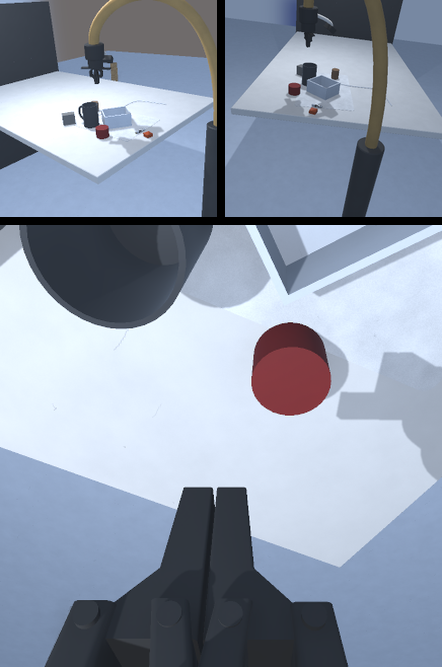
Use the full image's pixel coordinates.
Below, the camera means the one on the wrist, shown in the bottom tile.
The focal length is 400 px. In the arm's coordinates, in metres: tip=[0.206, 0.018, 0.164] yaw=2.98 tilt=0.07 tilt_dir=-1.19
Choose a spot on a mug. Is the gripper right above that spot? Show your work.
Mug: pixel (109, 241)
Where the gripper would land: (252, 270)
Gap right in the image: about -0.085 m
Gap up in the image: about 0.022 m
Image right, in the arm's axes = (cos(yaw), sin(yaw)) = (cos(2.98), sin(2.98)) = (-0.987, 0.161)
Image up, in the arm's axes = (-sin(yaw), cos(yaw)) = (-0.161, -0.987)
Move = gap right * image right + gap up * image up = -0.085 * (-0.987, 0.161) + 0.022 * (-0.161, -0.987) = (0.080, -0.035) m
Target = tip + move = (0.206, 0.018) + (0.080, -0.035) = (0.286, -0.017) m
Length of the move = sqrt(0.080^2 + (-0.035)^2) = 0.087 m
Lined up (within 0.02 m)? 0.087 >= 0.02, so no
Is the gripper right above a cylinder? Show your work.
Cylinder: pixel (290, 369)
Where the gripper would land: (252, 270)
Gap right in the image: about 0.027 m
Gap up in the image: about -0.051 m
Image right, in the arm's axes = (cos(yaw), sin(yaw)) = (cos(2.98), sin(2.98)) = (-0.987, 0.161)
Image up, in the arm's axes = (-sin(yaw), cos(yaw)) = (-0.161, -0.987)
Move = gap right * image right + gap up * image up = 0.027 * (-0.987, 0.161) + (-0.051) * (-0.161, -0.987) = (-0.018, 0.055) m
Target = tip + move = (0.206, 0.018) + (-0.018, 0.055) = (0.188, 0.073) m
Length of the move = sqrt((-0.018)^2 + 0.055^2) = 0.058 m
Lined up (within 0.02 m)? 0.058 >= 0.02, so no
